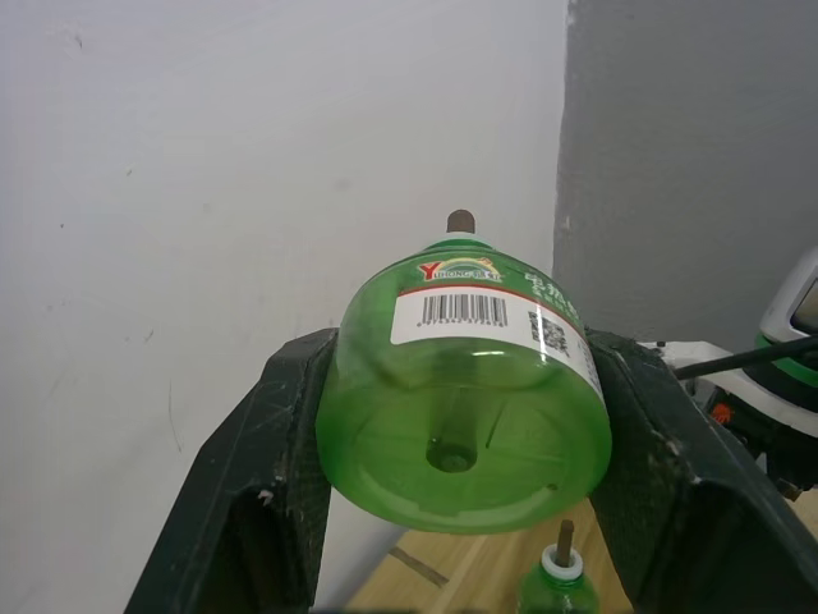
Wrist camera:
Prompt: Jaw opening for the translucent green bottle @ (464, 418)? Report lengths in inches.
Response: 2 in

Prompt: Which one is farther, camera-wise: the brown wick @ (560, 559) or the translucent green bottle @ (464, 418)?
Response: The brown wick

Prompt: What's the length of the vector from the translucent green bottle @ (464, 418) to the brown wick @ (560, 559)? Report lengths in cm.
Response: 26 cm

